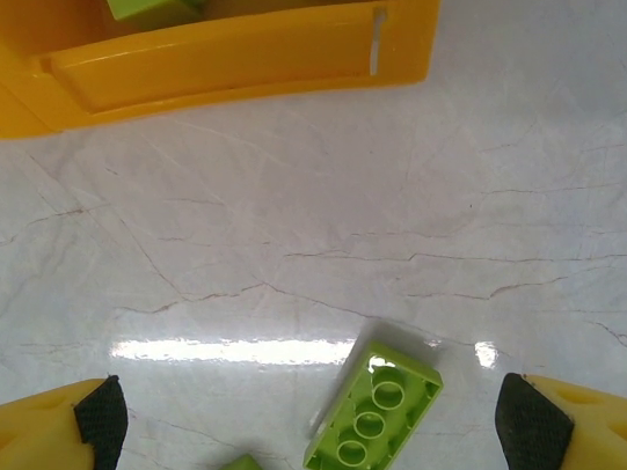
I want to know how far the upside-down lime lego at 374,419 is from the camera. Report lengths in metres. 0.190 metres.
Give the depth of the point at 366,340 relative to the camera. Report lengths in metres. 0.190 metres.
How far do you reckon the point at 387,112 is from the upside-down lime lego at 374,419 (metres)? 0.124 metres.
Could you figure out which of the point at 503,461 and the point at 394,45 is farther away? The point at 503,461.
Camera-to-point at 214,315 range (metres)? 0.194 metres.
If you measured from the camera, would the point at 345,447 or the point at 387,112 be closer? The point at 387,112.
